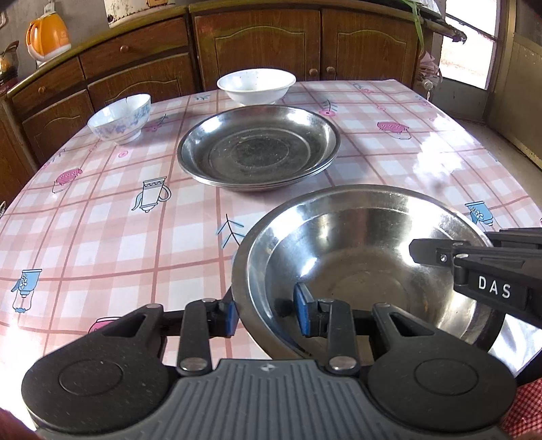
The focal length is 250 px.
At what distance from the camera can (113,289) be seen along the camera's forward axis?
0.702ft

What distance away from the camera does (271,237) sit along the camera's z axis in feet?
0.53

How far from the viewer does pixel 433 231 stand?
16.1 centimetres

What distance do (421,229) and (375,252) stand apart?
4.2 centimetres

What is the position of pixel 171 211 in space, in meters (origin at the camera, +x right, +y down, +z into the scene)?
(-0.113, -0.023, 0.278)

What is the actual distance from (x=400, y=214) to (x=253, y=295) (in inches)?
5.11

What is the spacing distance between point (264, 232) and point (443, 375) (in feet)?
0.42

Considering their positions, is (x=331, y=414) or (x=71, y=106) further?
(x=71, y=106)

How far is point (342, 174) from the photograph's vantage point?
0.987 feet

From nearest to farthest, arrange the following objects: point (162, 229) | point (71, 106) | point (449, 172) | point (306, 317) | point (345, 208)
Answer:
point (306, 317)
point (345, 208)
point (162, 229)
point (449, 172)
point (71, 106)

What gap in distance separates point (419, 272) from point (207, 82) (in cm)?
76.7

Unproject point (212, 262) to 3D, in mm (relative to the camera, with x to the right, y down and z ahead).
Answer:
(-53, 29, 231)

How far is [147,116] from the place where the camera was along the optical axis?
1.275 feet

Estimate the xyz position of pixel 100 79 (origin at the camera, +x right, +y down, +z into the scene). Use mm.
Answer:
(-549, -492, 570)

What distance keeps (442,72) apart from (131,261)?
2118mm

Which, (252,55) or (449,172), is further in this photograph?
(252,55)

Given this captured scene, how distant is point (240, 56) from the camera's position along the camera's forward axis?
0.62 meters

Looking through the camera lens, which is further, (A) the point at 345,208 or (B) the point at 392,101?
(B) the point at 392,101

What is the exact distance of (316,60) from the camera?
0.65m

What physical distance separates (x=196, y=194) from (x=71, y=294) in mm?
192

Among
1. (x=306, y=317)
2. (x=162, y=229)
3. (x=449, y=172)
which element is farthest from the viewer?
(x=449, y=172)

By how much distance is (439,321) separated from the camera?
13.6 centimetres

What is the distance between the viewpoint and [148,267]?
0.23m
